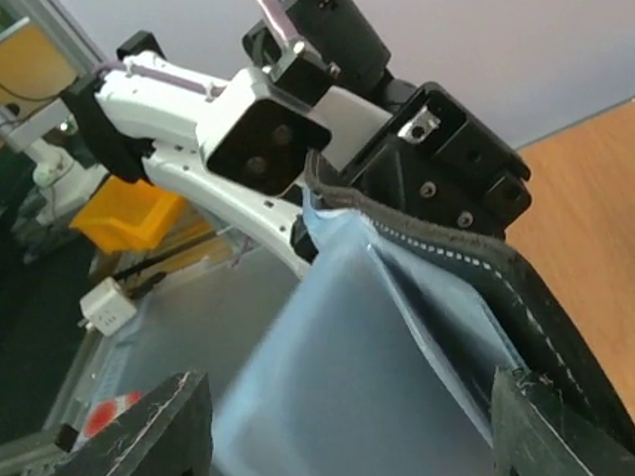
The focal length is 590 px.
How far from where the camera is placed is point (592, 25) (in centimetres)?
67.7

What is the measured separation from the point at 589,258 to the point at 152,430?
543mm

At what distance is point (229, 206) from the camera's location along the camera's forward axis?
20.91 inches

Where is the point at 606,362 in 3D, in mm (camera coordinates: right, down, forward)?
(234, 101, 466)

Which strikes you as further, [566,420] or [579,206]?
[579,206]

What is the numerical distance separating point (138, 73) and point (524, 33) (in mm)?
466

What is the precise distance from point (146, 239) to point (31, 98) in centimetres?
26.2

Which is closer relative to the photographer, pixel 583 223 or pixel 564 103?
pixel 583 223

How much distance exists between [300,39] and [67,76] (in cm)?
72.7

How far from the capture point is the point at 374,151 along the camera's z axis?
0.25m

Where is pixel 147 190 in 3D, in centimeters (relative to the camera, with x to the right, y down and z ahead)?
(-28.3, -8.0, 98.6)

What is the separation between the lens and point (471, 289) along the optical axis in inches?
4.11

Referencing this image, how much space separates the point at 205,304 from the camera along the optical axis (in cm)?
83.8

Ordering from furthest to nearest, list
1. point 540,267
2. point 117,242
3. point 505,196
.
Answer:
point 117,242 → point 540,267 → point 505,196

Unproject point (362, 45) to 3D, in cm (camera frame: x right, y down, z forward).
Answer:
(2.4, -10.2, 30.1)

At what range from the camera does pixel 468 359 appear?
0.12m

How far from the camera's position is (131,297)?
95.7cm

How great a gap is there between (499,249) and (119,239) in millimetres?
909

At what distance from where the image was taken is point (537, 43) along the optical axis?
2.279ft

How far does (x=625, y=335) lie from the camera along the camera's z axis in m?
0.47

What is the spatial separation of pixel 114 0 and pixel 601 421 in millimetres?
739

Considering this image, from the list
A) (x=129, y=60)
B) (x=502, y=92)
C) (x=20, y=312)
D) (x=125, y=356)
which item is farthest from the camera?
(x=20, y=312)

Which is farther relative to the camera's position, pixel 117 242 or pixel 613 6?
pixel 117 242
